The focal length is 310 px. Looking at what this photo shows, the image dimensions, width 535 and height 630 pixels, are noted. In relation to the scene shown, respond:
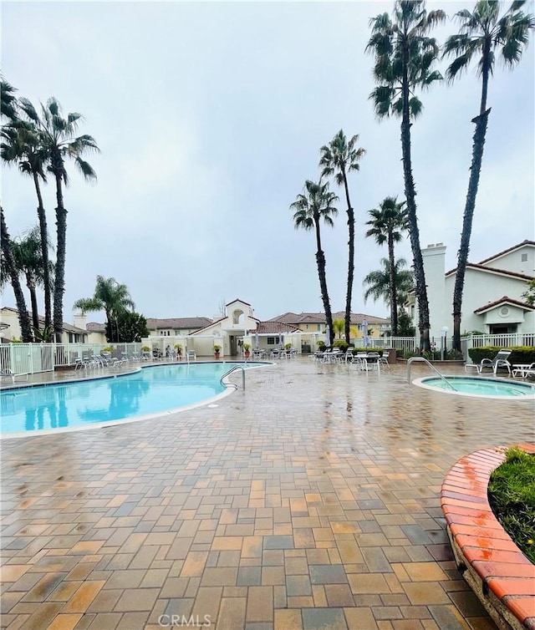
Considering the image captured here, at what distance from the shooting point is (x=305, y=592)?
1839mm

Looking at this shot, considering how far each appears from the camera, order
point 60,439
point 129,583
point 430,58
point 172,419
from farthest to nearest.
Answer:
point 430,58
point 172,419
point 60,439
point 129,583

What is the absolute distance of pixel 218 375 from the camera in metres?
17.0

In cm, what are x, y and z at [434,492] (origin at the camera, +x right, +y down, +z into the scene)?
(162, 173, 302)

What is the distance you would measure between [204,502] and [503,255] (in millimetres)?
28481

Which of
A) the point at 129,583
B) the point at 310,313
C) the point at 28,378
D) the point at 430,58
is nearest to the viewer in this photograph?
the point at 129,583

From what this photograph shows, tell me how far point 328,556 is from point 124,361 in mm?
22794

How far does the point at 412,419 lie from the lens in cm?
573

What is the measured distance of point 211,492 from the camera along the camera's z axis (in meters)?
3.11

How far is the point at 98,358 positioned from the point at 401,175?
21.8 meters

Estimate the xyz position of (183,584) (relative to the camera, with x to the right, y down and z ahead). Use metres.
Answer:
(-0.52, 1.67, 1.92)

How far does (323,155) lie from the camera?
2353 centimetres

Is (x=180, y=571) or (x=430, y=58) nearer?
(x=180, y=571)

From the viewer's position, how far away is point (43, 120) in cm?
1716

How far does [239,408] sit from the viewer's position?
6891 millimetres

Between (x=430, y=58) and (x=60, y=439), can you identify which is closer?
(x=60, y=439)

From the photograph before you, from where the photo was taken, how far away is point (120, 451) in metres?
4.35

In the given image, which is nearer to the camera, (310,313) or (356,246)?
(356,246)

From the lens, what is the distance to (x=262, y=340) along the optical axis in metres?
33.8

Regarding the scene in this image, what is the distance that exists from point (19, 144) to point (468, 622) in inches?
909

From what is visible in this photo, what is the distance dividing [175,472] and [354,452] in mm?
2308

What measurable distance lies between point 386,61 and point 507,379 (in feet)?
55.6

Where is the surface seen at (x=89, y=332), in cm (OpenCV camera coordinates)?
(-2364, 228, 4125)
